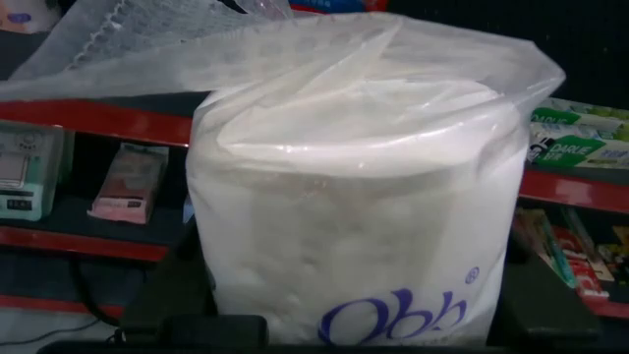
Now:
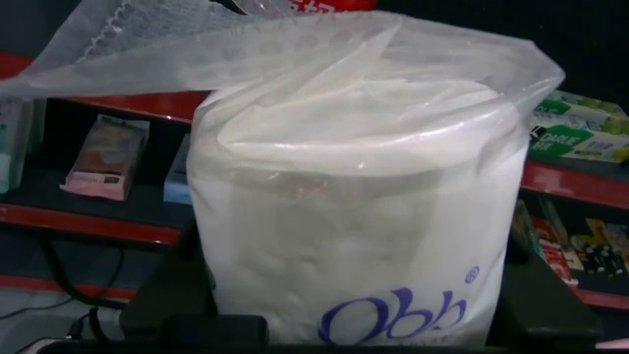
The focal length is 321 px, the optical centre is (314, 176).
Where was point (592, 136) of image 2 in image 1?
[604, 144]
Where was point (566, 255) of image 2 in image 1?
[594, 266]
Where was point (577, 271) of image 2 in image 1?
[607, 283]
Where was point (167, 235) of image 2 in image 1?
hidden
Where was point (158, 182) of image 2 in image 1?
[178, 205]
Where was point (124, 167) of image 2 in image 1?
[146, 192]
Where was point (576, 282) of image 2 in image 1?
[607, 295]
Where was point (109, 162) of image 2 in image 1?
[132, 188]
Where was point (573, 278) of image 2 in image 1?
[603, 290]
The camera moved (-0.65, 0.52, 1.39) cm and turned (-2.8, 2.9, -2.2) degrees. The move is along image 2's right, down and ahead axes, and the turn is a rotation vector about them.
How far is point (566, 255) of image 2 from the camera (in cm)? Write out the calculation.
Match in image 1: (594, 266)
Lens distortion: small
Corrected for the turn = (594, 266) rotated by (2.8, -2.9, 2.2) degrees = (560, 256)
Disparity in x = 560 − 566 = -6 px, too small to triangulate
Depth ≈ 90.1 cm
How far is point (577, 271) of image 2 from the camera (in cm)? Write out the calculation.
Match in image 1: (607, 283)
Lens distortion: small
Corrected for the turn = (607, 283) rotated by (2.8, -2.9, 2.2) degrees = (571, 272)
Disparity in x = 571 − 577 = -6 px, too small to triangulate
Depth ≈ 88.0 cm
